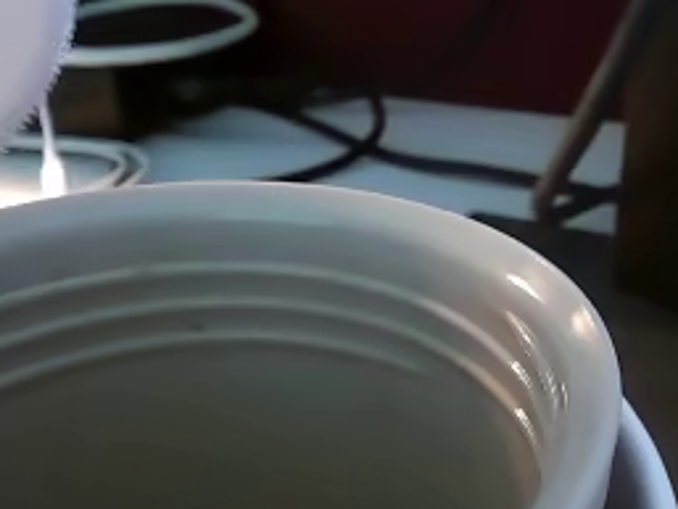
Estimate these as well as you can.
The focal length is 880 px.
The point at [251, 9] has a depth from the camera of 559 mm.
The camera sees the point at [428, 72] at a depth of 513 mm.
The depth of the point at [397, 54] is 519 mm.
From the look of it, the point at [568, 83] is 470 mm from the camera.
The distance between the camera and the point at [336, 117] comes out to 491 mm.
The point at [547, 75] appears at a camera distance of 475 mm.
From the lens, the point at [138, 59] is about 446 mm away.
